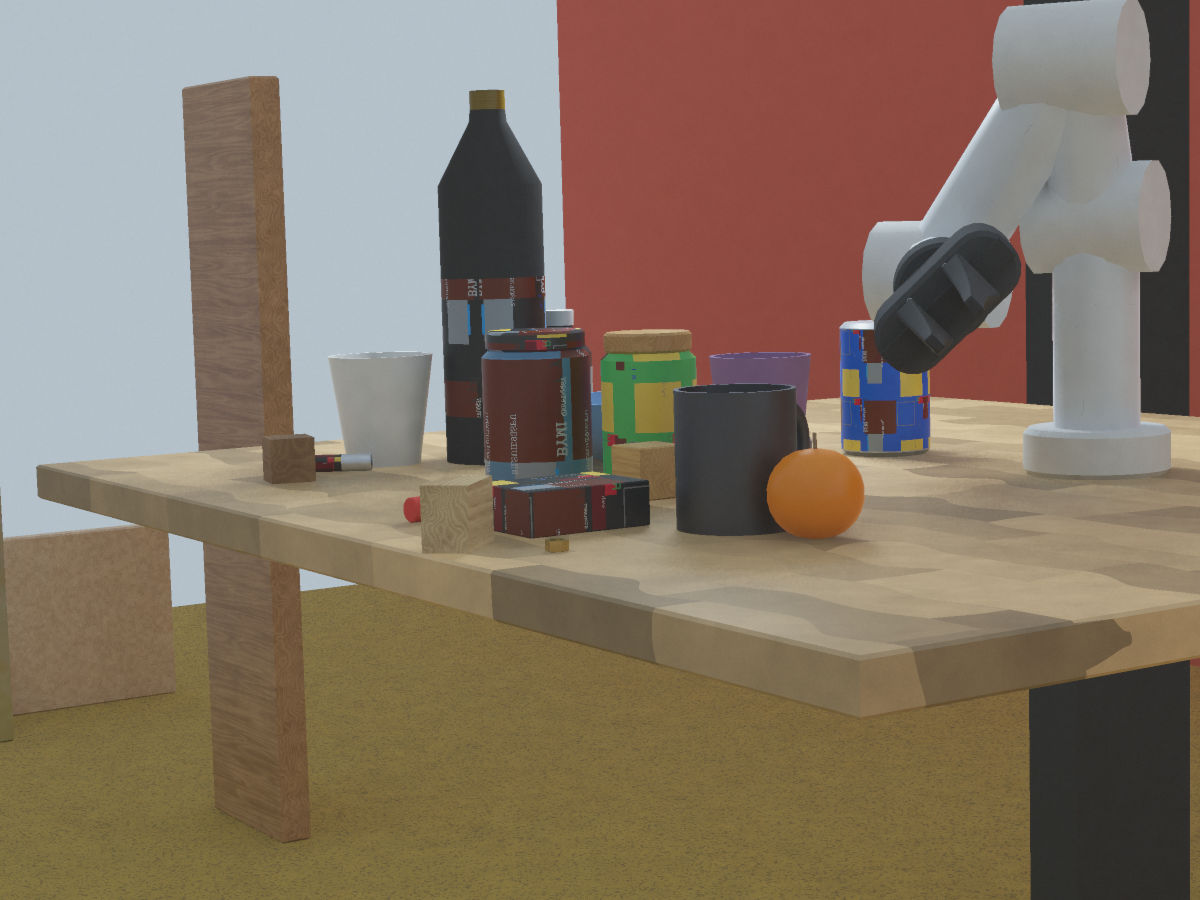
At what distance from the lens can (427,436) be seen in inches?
83.38

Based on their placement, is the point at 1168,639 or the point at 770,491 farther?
the point at 770,491

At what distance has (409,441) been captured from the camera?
6.100 feet

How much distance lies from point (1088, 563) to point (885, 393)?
0.580m

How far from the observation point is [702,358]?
6.514m

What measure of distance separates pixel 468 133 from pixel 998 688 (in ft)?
3.059

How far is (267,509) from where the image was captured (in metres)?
1.593

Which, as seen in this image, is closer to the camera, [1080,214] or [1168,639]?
[1168,639]

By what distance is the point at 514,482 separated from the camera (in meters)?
1.457

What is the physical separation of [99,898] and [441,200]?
6.681 ft

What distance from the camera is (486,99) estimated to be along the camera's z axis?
184.5cm

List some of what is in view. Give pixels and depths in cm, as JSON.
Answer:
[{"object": "block", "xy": [456, 514], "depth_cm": 134.9}, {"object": "box", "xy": [569, 504], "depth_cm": 142.0}]

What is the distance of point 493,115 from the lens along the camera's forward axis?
184.7 cm

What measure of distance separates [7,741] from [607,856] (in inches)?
62.51

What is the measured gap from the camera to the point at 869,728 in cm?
456.3

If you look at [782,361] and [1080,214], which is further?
[1080,214]

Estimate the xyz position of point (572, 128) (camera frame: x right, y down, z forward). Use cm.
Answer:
(-8.6, -101.0, 696.4)

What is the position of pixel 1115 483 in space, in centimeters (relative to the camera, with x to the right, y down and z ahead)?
(37.4, 2.4, 160.7)
